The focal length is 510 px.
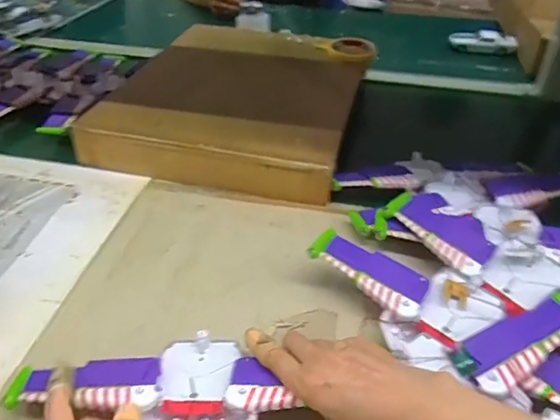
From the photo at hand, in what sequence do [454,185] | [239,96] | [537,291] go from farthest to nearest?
[239,96]
[454,185]
[537,291]

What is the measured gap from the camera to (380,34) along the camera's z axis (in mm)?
1202

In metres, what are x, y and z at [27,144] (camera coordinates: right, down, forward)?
(-0.401, -0.104, 0.806)

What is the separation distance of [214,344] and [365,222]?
0.231m

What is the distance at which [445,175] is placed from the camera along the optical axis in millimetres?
656

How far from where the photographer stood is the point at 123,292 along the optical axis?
20.92 inches

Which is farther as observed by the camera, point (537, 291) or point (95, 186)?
point (95, 186)

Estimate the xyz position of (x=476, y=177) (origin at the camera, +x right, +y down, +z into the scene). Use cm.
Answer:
(25.1, -4.2, 64.8)

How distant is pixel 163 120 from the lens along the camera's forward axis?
65.9cm

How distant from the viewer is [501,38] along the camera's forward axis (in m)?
1.077

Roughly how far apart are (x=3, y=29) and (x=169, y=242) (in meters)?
0.824

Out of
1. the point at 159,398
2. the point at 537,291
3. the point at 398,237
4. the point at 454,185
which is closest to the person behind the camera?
the point at 159,398

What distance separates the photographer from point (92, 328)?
0.492m

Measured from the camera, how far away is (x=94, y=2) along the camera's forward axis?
4.519 ft

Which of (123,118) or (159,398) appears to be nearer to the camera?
(159,398)

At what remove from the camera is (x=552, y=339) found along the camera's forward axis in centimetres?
42.5

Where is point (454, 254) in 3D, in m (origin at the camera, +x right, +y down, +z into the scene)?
(0.178, 0.046, 0.518)

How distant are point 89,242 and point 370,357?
14.07 inches

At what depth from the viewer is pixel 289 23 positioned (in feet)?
4.258

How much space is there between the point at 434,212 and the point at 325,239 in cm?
14.6

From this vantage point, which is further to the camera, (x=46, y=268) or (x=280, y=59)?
(x=280, y=59)

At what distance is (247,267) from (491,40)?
0.826 m

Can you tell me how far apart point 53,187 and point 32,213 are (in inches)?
2.21
